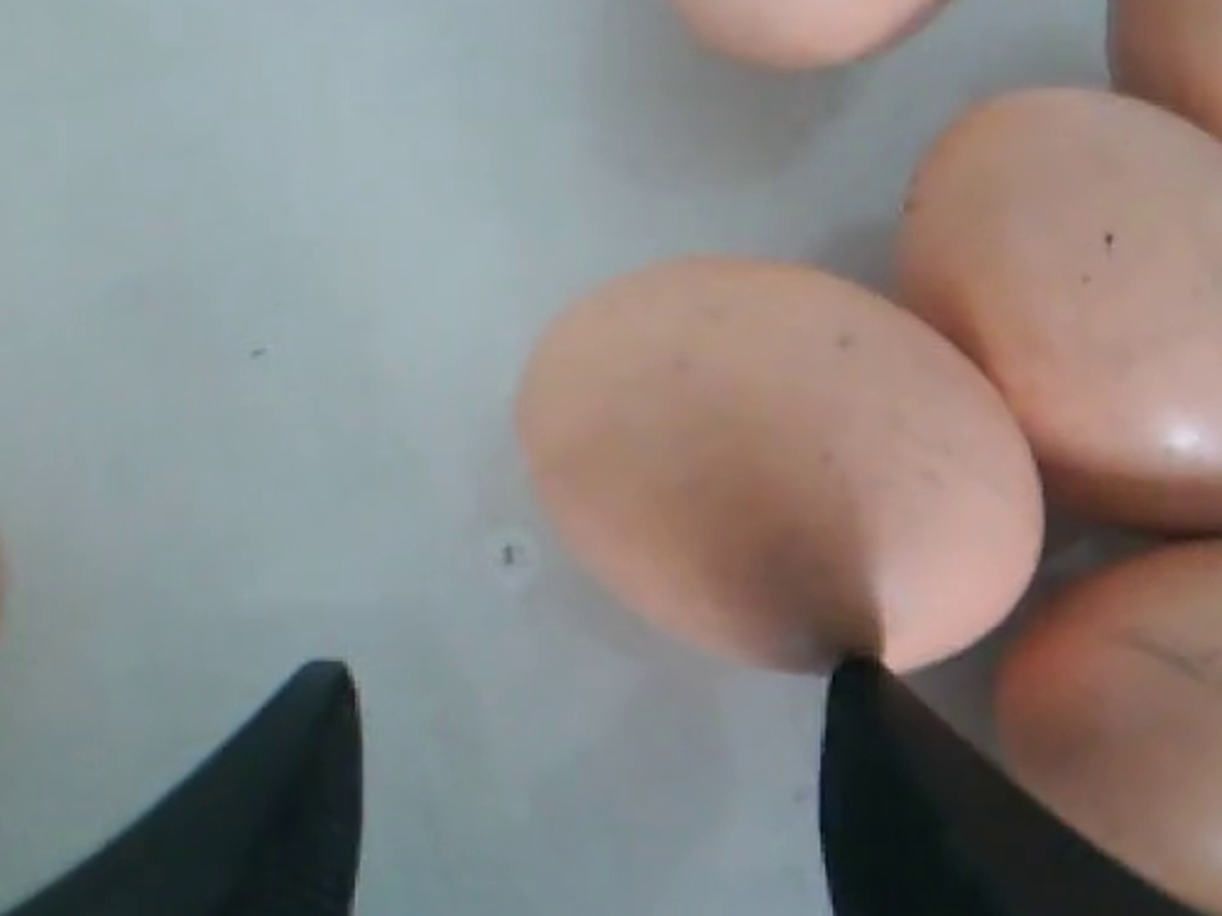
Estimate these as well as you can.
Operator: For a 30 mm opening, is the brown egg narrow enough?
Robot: nope
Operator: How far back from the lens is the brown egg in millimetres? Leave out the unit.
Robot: 116
